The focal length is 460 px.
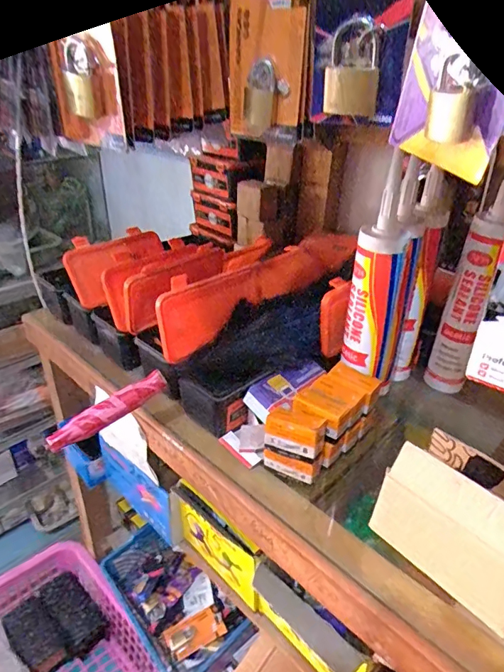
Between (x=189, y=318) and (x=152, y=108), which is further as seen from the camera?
(x=189, y=318)

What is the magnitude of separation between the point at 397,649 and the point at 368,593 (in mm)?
40

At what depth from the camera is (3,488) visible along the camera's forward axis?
4.593 ft

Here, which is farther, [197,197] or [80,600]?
[80,600]

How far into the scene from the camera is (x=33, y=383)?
1284 millimetres

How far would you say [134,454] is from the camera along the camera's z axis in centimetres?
57.6

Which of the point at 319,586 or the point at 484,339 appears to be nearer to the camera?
the point at 484,339

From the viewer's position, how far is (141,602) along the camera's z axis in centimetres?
84.5

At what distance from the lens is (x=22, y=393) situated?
1.29 metres

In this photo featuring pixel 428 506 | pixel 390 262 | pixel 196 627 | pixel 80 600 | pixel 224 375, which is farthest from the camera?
pixel 80 600

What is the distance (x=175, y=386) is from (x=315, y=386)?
0.16 m

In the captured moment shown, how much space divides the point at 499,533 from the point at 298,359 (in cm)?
26.7

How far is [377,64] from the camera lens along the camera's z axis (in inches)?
11.45

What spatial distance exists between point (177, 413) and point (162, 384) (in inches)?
3.17

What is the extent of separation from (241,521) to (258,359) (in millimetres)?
171

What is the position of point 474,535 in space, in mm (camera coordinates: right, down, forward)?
(159, 142, 330)

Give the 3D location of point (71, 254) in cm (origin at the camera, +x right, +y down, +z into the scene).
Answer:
(-25.0, -11.3, 63.9)

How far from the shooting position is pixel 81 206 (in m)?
1.43

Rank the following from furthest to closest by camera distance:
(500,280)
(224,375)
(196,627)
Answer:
(196,627) → (224,375) → (500,280)

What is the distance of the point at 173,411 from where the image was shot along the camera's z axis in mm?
536

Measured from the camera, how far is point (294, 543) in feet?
1.31

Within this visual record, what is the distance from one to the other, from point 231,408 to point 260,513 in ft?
0.36

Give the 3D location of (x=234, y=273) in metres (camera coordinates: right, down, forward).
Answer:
(-0.021, -0.074, 0.550)
